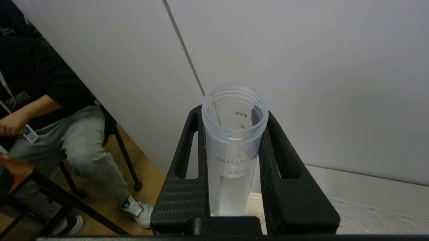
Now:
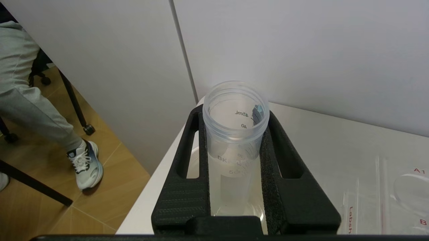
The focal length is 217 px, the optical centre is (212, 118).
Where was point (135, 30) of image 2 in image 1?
hidden
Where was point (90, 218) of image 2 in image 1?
out of view
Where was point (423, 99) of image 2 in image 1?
[358, 158]
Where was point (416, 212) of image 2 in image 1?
[360, 224]
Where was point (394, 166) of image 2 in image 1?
[350, 198]
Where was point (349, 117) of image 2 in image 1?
[325, 167]
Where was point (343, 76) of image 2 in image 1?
[312, 147]
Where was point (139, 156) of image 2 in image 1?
hidden
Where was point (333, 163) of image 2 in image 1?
hidden
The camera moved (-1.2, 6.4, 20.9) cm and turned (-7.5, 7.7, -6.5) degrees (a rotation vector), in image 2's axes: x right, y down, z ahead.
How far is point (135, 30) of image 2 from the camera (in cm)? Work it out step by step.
In image 1: hidden, so can't triangulate
Depth ≈ 32.5 cm
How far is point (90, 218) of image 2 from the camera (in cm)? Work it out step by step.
In image 1: out of view, so can't triangulate
Depth ≈ 98.4 cm
